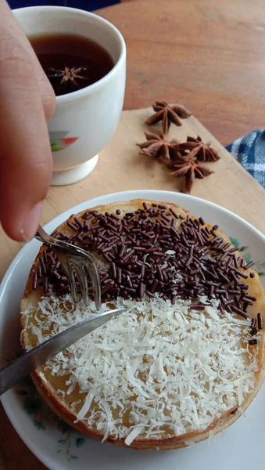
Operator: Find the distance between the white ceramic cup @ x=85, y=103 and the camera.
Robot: Approximately 392 millimetres.
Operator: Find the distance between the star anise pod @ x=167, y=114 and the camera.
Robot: Approximately 495 millimetres.
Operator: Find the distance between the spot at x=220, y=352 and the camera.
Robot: Approximately 347 millimetres.
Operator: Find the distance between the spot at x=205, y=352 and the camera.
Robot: Approximately 345 millimetres.
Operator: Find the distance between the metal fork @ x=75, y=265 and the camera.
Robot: Approximately 350 millimetres.
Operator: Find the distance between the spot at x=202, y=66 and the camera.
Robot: Approximately 550 millimetres.
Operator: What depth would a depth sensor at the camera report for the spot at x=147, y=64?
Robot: Approximately 547 millimetres.
